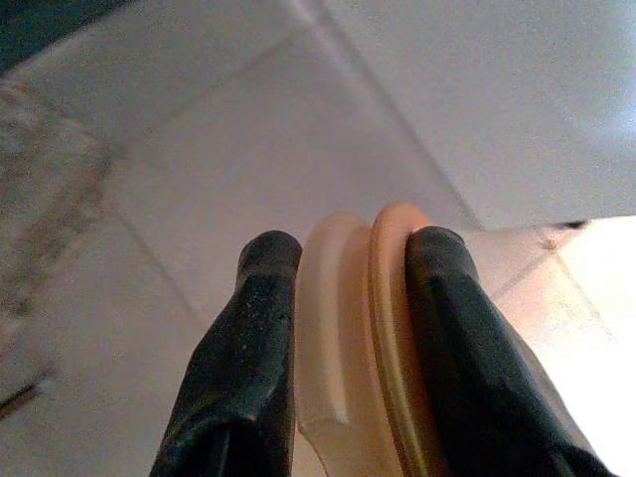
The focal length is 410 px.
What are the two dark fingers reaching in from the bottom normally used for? Gripping and picking things up
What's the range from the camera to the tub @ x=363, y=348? 7.2 cm
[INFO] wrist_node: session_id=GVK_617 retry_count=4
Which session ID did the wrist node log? GVK_617
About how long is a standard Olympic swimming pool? An Olympic swimming pool is 50 metres long.
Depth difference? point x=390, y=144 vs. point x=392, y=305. 63.6 cm
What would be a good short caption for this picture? A peach-coloured object between dark gripper fingers
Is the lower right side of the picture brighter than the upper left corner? Yes, much brighter
